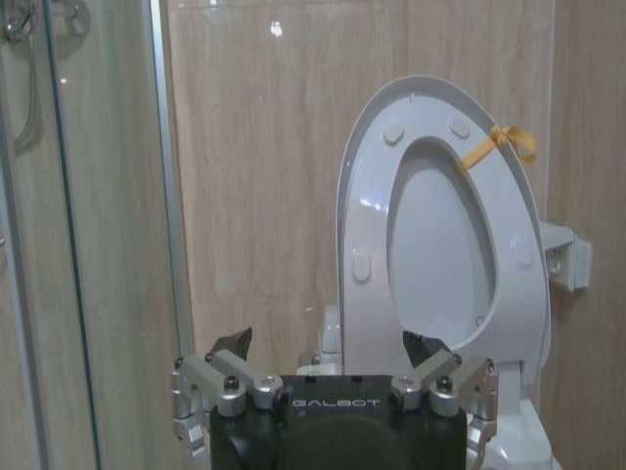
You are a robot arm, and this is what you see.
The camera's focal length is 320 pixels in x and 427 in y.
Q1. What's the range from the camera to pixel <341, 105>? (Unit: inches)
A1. I'd estimate 34.1 in.

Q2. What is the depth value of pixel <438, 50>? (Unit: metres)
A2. About 0.859 m.

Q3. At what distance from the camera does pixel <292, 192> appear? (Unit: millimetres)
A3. Somewhere near 883 mm.

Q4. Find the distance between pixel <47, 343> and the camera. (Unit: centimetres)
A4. Roughly 46.0 cm.

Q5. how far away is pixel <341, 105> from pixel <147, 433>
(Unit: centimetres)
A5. Roughly 81.9 cm.

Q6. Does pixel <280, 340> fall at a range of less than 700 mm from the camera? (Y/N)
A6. N.

